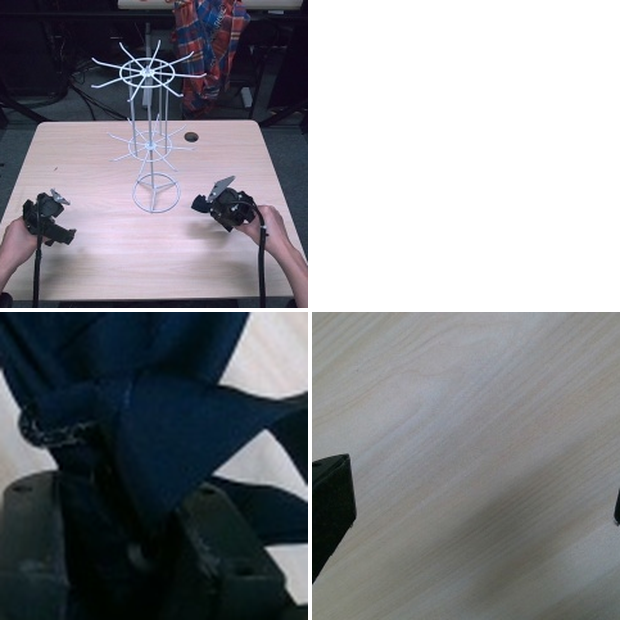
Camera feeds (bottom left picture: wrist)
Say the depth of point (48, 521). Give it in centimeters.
9 cm

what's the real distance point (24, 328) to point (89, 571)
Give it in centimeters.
4 cm

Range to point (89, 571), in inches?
4 in

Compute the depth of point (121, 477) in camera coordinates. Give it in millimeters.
96 mm

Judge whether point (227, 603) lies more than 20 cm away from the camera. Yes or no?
no

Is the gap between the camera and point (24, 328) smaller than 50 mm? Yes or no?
no

